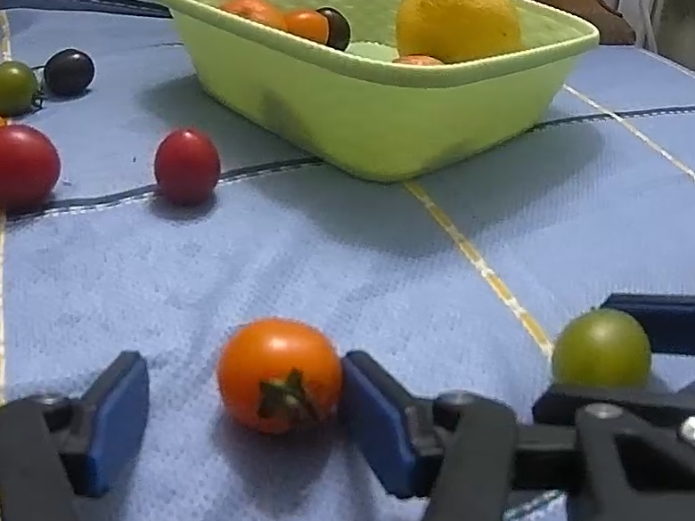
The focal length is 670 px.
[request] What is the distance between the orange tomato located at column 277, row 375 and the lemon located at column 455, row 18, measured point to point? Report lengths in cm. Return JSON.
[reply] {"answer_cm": 21.6}
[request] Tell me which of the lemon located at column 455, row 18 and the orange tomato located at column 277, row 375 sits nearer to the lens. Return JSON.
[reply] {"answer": "orange tomato"}
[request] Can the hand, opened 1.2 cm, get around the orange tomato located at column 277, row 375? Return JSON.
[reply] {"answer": false}
